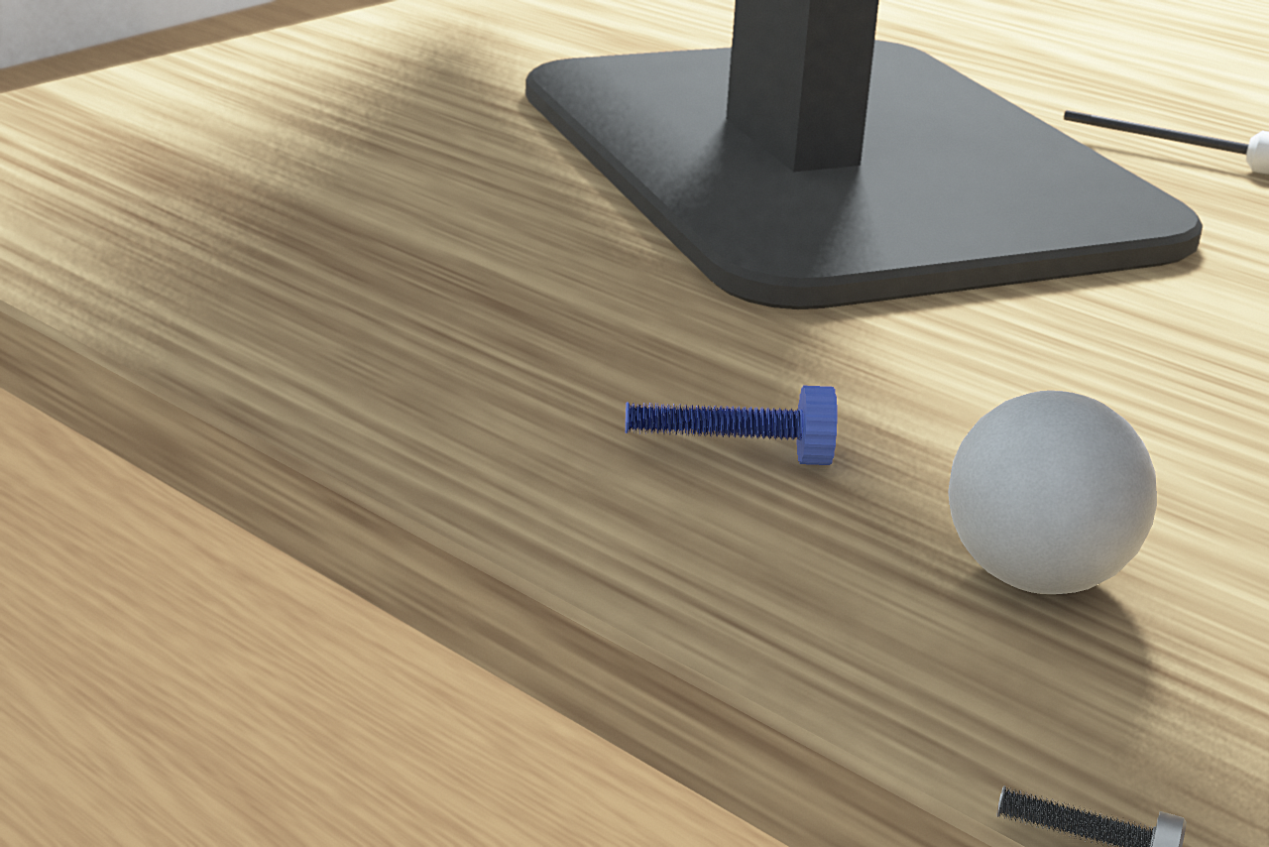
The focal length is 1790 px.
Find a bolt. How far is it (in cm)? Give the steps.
Pixel: (1091, 823)
Edge pixels: (997, 806), (1182, 836)
Size in the image = √((1182 − 997)² + (836 − 806)²) = 187 px
Physical size ≈ 3.2 cm
Depth = focal length × physical size ÷ size in the image = 1790 × 3.2 ÷ 187 = 30.6 cm
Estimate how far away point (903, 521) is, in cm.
41.6
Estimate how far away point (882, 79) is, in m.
0.683
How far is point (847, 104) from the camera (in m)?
0.585
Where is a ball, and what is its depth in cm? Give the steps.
Pixel: (1053, 492)
Edge pixels: (948, 492), (1156, 492)
Size in the image = 1156 − 948 = 208 px
Physical size ≈ 4.3 cm
Depth = focal length × physical size ÷ size in the image = 1790 × 4.3 ÷ 208 = 37.0 cm
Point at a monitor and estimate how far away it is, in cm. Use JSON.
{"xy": [836, 193], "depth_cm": 57.3}
